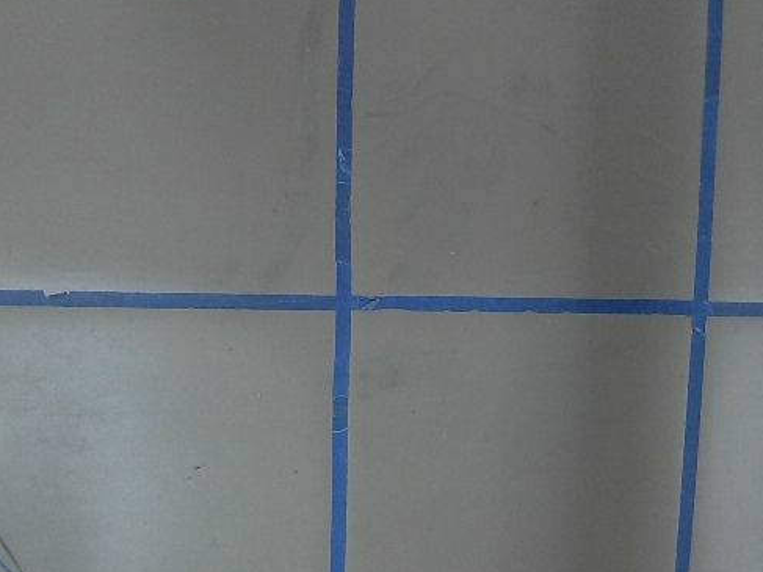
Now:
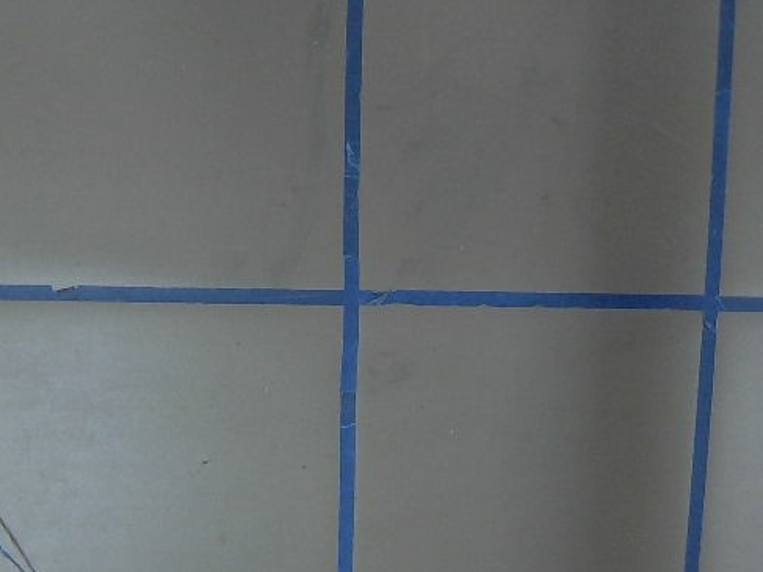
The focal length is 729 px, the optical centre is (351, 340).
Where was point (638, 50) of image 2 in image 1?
[627, 58]
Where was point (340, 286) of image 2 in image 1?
[332, 291]
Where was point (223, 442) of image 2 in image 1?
[215, 448]
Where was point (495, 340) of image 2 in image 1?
[487, 345]
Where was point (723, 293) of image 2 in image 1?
[712, 298]
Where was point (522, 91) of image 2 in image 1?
[512, 98]
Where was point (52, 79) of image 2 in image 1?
[44, 85]
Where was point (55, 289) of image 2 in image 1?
[47, 294]
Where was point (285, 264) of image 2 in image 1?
[277, 269]
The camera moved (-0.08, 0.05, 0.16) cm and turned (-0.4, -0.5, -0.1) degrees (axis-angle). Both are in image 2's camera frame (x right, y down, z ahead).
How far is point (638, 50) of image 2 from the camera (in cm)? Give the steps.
Match in image 1: (627, 58)
Lens distortion: small
Corrected for the turn = (627, 58) rotated by (0.4, 0.5, 0.1) degrees = (636, 52)
Shift in x = 636 - 638 = -2 px, too small to triangulate
Depth by eye ≈ 46.3 cm
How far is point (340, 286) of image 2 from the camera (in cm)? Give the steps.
Match in image 1: (332, 291)
Lens distortion: small
Corrected for the turn = (332, 291) rotated by (0.4, 0.5, 0.1) degrees = (338, 286)
Shift in x = 338 - 340 = -2 px, too small to triangulate
Depth by eye ≈ 47.1 cm
